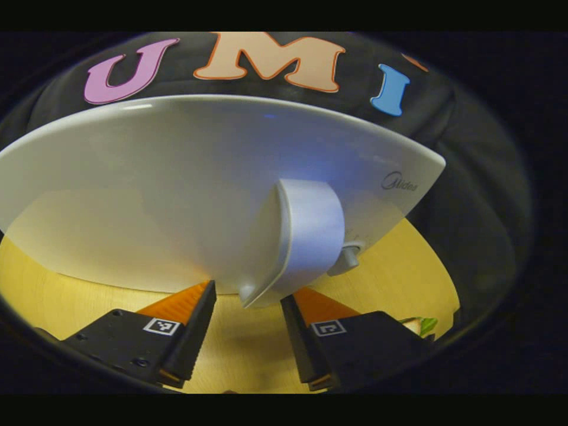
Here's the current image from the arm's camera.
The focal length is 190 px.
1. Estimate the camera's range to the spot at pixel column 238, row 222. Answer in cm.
9.2 cm
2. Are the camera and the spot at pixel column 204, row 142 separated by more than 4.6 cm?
yes
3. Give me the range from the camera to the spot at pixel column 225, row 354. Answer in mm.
142 mm
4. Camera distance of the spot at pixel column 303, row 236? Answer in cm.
6.4 cm
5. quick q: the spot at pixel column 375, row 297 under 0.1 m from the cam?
no
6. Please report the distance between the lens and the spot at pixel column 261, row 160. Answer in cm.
6.9 cm
